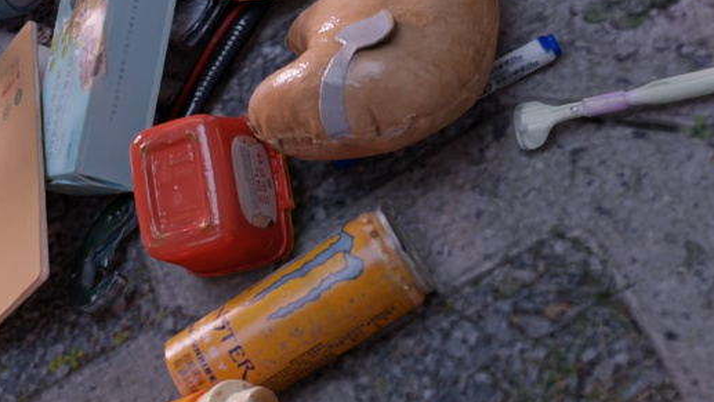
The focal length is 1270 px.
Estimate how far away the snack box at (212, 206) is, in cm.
73.7
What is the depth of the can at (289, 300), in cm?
69.4
